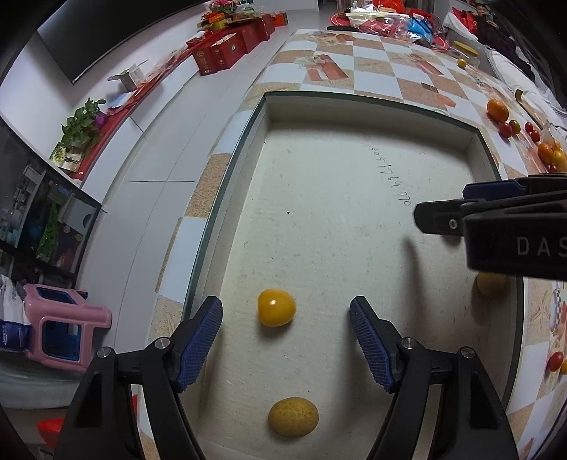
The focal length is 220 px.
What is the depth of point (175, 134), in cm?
112.5
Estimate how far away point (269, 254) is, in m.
0.144
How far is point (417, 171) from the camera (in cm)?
15.1
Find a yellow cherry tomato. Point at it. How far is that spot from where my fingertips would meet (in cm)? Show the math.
Where the fingertips would meet: pixel (285, 298), depth ≈ 13.1 cm
Yellow cherry tomato: pixel (276, 305), depth ≈ 11.4 cm
Forward = object depth - fingertip depth = 11.4 - 13.1 = -1.7 cm
Right of the fingertips ≈ -0.5 cm
Down from the fingertips ≈ 0.0 cm
Total distance = sqrt(forward^2 + right^2 + down^2) = sqrt((-1.7)^2 + (-0.5)^2 + 0.0^2) = 1.8 cm
